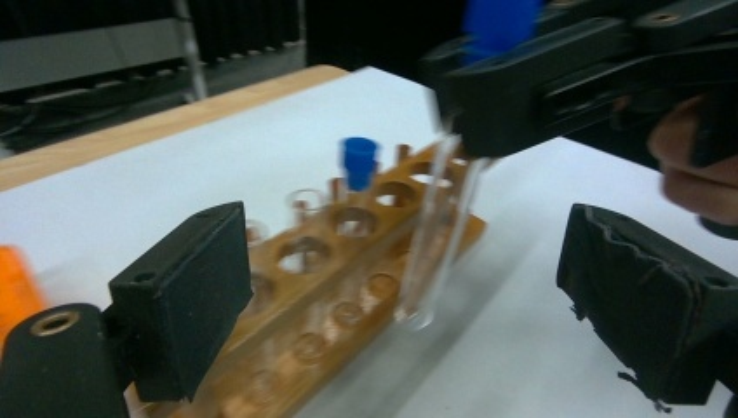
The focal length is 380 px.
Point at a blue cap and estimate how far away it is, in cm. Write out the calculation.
Position in the image: (359, 147)
Edge pixels: (360, 138), (360, 190)
Apparent size = 190 − 138 = 52 px
Actual size ≈ 2.3 cm
Distance from the camera = focal length × actual size / apparent size = 380 × 2.3 / 52 = 16.8 cm
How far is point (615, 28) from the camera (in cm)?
8.4
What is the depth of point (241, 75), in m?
2.07
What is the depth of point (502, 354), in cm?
22.4
